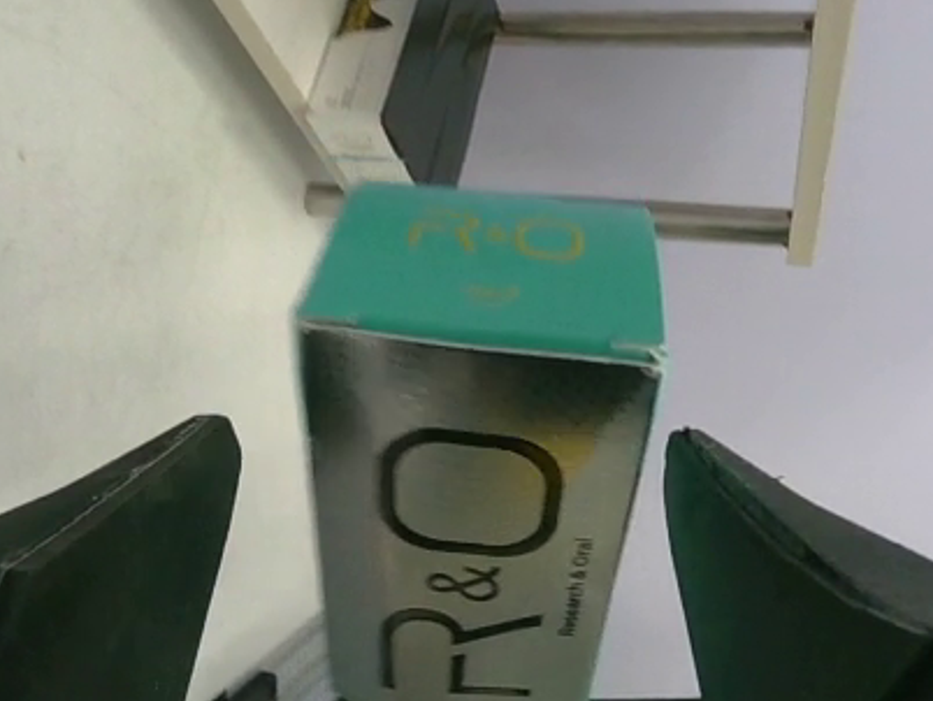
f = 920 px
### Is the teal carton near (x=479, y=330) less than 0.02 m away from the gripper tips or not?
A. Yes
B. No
B.

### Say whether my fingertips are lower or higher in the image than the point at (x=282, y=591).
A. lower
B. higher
B.

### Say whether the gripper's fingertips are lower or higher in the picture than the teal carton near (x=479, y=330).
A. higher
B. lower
B.

